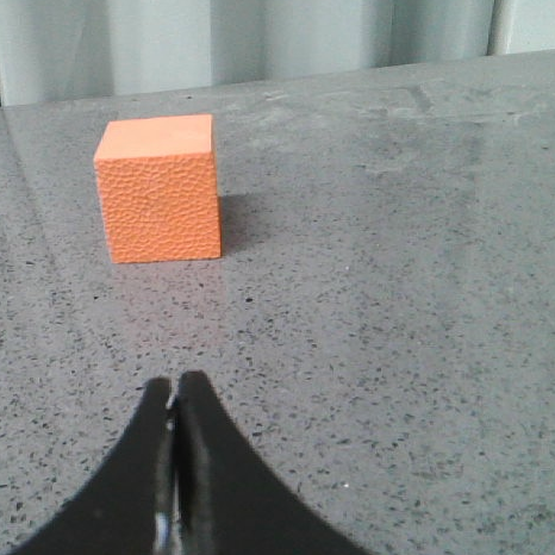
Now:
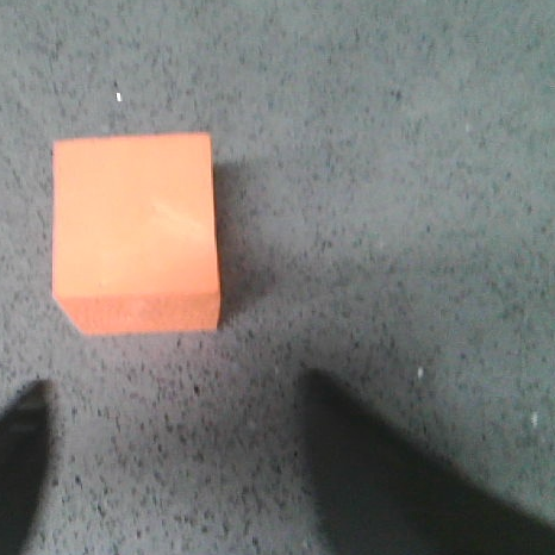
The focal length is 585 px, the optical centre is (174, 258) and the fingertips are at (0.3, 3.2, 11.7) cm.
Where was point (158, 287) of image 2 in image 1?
[168, 152]
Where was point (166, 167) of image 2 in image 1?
[182, 122]
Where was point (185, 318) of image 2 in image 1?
[192, 228]
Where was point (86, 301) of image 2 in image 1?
[115, 166]
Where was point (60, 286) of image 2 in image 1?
[100, 156]
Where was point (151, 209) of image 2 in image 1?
[169, 134]
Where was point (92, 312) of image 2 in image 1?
[119, 196]
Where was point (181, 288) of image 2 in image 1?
[185, 152]
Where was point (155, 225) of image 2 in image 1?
[170, 136]
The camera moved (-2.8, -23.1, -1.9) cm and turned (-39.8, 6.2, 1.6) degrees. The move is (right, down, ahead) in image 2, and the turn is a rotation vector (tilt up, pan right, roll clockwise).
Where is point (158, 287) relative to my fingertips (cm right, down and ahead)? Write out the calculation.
Match in image 1: (168, 152)
Lens distortion: small
Without the rotation = (168, 152) rotated by (39.8, -6.2, -1.6) degrees = (68, -445)
Disparity in y = -445 - 287 = -732 px
Pixels from centre = -445 - 258 = -703 px
Depth = (focal length * move down - pixels from centre * move ahead) / disparity = (585 * (-23.1) - (-703) * (-1.9)) / (-732) = (-13513.5 - 1335.7) / (-732) = -14849.2 / (-732) = 20.3 cm
Right of the camera = (x - centre x) * depth / focal length = (158 - 174) * 20.3 / 585 = -0.6 cm
Down from the camera = (y - centre y) * depth / focal length = (287 - 258) * 20.3 / 585 = 1.0 cm
Offset = (right, down, depth) - fingertips = (-0.6, 1.0, 20.3) - (0.3, 3.2, 11.7) = (-0.9, -2.2, 8.6) cm
Is that point where the fingertips would close? no
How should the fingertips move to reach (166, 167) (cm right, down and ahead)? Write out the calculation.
Match in image 1: (182, 122)
Lens distortion: small
Without the rotation = (182, 122) rotated by (39.8, -6.2, -1.6) degrees = (86, -518)
Disparity in y = -518 - 167 = -685 px
Pixels from centre = -518 - 258 = -776 px
Depth = (focal length * move down - pixels from centre * move ahead) / disparity = (585 * (-23.1) - (-776) * (-1.9)) / (-685) = (-13513.5 - 1474.4) / (-685) = -14987.9 / (-685) = 21.9 cm
Right of the camera = (x - centre x) * depth / focal length = (166 - 174) * 21.9 / 585 = -0.3 cm
Down from the camera = (y - centre y) * depth / focal length = (167 - 258) * 21.9 / 585 = -3.4 cm
Offset = (right, down, depth) - fingertips = (-0.3, -3.4, 21.9) - (0.3, 3.2, 11.7) = (-0.6, -6.6, 10.2) cm
Is that point where the fingertips would close? no
